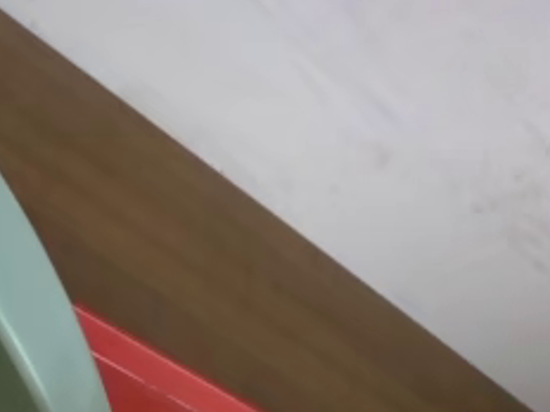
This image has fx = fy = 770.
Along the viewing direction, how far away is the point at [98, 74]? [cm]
~56.0 cm
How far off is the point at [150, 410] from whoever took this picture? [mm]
~422 mm
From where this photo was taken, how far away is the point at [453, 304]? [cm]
~69.5 cm
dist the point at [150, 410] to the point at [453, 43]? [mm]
~307 mm
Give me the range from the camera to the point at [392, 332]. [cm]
~67.2 cm
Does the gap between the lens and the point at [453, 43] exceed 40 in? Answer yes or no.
No
